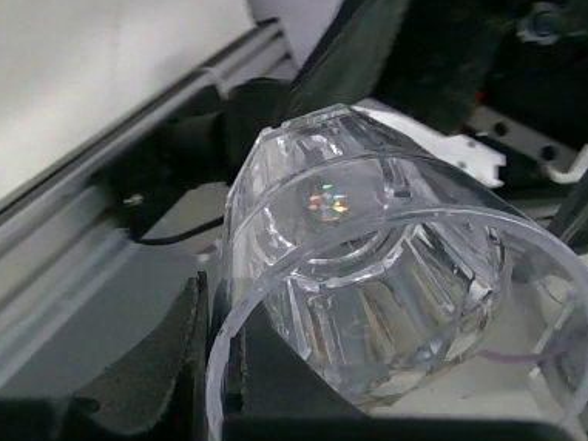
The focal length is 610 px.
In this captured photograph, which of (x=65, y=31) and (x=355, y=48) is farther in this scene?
(x=65, y=31)

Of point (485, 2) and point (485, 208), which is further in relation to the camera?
point (485, 2)

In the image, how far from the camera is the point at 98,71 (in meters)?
0.50

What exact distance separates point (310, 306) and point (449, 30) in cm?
13.0

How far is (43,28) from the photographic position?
449 mm

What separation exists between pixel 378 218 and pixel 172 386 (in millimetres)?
52

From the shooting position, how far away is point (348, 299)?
16.5 centimetres

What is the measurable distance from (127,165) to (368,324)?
15.17 inches

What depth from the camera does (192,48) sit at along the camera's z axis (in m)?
0.61

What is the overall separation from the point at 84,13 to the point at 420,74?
0.35 metres

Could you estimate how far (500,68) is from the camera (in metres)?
0.24

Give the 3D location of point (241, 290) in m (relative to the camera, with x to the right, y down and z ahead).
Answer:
(-0.010, 0.013, 0.115)

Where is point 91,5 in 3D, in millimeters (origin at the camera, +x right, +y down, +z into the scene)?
(-170, -181, 495)

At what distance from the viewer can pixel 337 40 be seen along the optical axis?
0.20 m

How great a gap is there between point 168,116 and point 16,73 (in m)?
0.16

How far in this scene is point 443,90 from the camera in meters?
0.24

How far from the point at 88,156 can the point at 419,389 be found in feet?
1.28

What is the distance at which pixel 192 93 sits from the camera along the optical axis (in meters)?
0.59

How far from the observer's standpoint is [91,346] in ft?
1.52

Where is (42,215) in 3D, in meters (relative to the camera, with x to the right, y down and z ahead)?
(-0.186, -0.004, 0.435)

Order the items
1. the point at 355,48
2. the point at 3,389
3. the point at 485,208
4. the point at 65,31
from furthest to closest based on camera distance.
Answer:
the point at 65,31 > the point at 3,389 > the point at 355,48 > the point at 485,208

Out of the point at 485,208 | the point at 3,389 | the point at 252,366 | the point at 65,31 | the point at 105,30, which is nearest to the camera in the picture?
the point at 252,366

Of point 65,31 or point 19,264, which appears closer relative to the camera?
point 19,264
